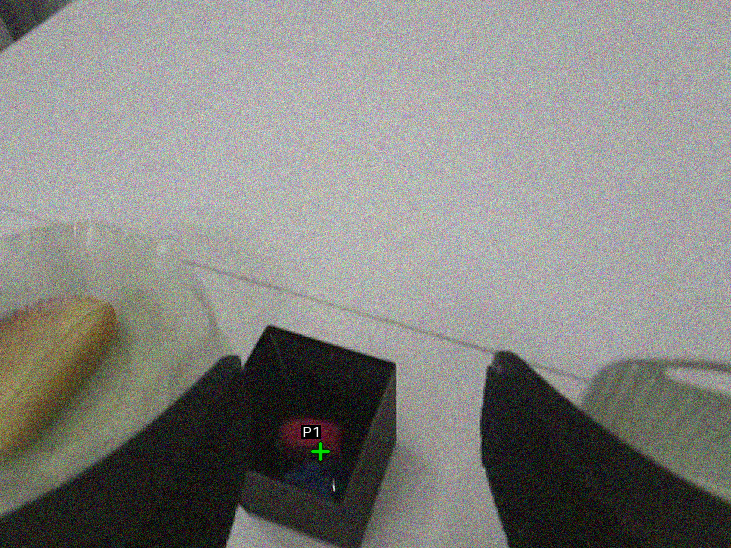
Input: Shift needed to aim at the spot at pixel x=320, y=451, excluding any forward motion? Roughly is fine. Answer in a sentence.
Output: Slide 1 inch to the left and 6 inches down.
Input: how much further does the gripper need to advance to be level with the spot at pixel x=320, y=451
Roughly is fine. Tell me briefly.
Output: About 5 inches along the axis.
